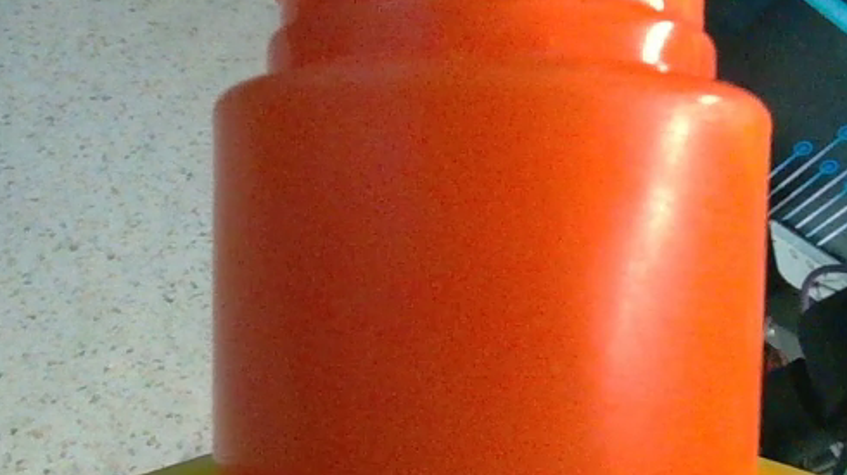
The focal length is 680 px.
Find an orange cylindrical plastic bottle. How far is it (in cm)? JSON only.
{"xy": [491, 173], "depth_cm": 4.4}
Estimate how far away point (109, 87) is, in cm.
40.8
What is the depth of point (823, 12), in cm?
60.9
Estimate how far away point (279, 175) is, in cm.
4.8
